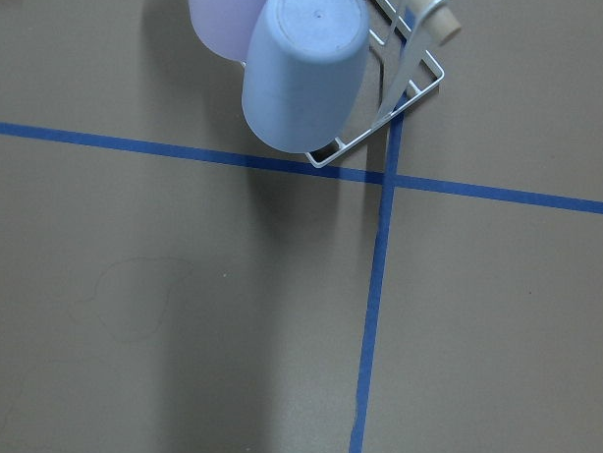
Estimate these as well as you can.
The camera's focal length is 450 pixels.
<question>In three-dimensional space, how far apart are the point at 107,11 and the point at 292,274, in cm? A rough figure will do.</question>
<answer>28cm.</answer>
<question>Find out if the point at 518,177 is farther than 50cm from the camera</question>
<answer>Nope.</answer>
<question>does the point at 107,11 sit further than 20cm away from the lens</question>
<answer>Yep.</answer>
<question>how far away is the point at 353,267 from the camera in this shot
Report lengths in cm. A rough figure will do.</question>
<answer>37cm.</answer>
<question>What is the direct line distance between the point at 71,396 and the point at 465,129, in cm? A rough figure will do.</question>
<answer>39cm.</answer>
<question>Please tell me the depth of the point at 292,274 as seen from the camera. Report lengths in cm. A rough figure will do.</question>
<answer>37cm.</answer>
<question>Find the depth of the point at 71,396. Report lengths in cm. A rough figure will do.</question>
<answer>37cm.</answer>
